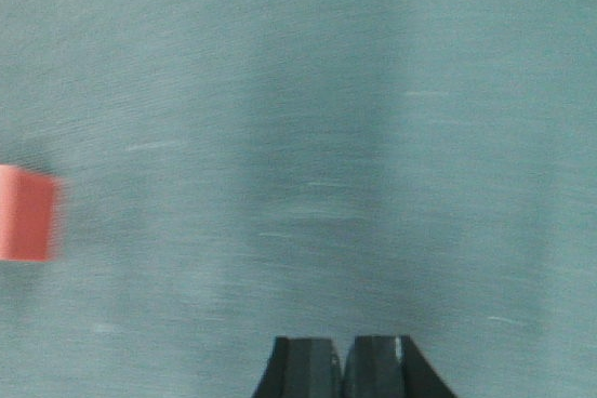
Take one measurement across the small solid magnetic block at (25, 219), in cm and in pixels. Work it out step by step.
Real size ~ 3.5 cm
Edges: (25, 170), (25, 260)
Size in pixels = 260 - 170 = 90 px
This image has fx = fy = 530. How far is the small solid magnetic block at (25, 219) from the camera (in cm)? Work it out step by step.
Depth = focal length * real size / size in pixels = 530 * 3.5 / 90 = 20.6 cm
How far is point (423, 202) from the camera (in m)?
0.22
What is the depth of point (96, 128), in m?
0.23
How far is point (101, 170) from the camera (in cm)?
23.2
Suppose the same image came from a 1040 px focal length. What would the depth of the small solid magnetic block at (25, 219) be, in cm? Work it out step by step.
Depth = focal length * real size / size in pixels = 1040 * 3.5 / 90 = 40.4 cm
